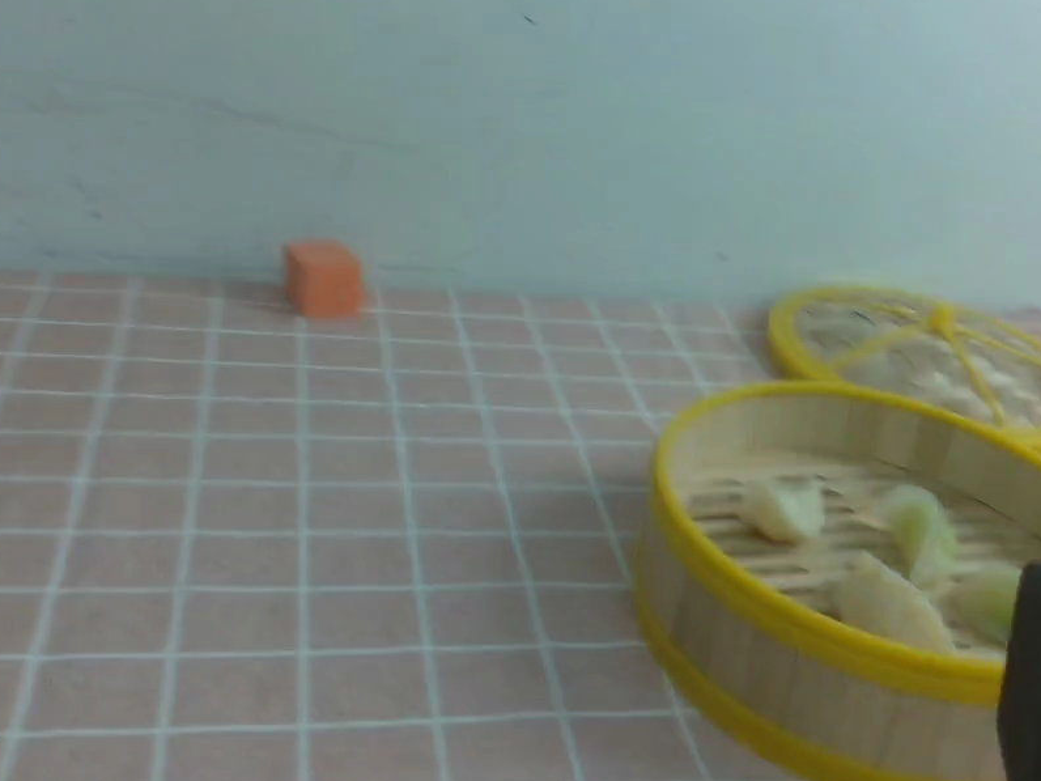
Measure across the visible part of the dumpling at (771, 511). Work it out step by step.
Physical size ≈ 4.0 cm
Opposite edges: (740, 511), (824, 511)
Size in pixels = 824 - 740 = 84 px
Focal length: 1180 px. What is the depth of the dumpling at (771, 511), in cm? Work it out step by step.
Distance from the camera = focal length · physical size / size in pixels = 1180 · 4.0 / 84 = 56.2 cm
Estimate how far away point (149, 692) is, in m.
0.440
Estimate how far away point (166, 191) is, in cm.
72.6
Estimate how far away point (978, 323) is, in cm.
86.0
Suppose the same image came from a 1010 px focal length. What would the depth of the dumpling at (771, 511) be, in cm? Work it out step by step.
Distance from the camera = focal length · physical size / size in pixels = 1010 · 4.0 / 84 = 48.1 cm
